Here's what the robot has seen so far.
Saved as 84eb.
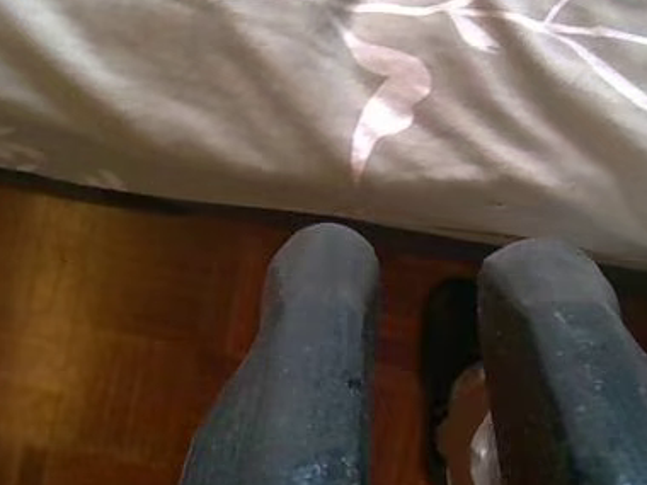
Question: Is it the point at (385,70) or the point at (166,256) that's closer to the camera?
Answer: point at (385,70)

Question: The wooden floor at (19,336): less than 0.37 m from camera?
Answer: No

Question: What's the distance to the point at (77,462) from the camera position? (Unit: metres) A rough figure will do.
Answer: 0.76

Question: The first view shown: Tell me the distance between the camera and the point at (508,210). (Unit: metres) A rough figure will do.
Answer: 0.26

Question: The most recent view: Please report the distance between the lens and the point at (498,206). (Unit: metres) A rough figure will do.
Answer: 0.26

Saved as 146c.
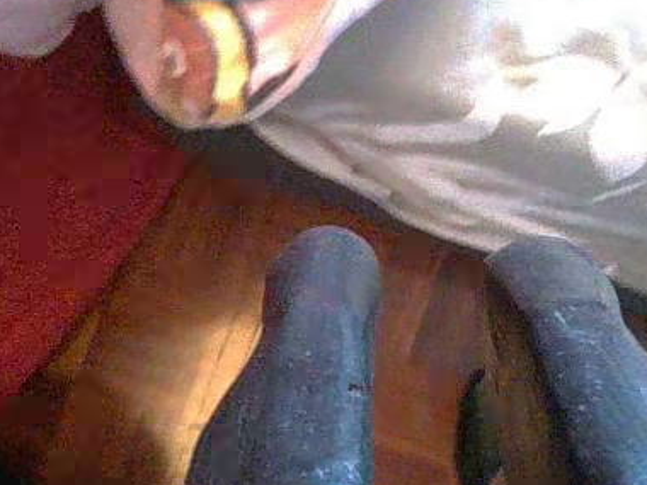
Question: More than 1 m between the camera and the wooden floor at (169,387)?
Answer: No

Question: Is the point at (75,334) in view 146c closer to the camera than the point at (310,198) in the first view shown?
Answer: No

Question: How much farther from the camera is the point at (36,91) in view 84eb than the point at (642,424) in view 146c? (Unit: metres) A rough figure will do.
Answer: 0.21

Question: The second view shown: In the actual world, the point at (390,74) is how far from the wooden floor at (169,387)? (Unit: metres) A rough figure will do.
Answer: 0.54

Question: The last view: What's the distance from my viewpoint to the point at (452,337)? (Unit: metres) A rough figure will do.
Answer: 0.74

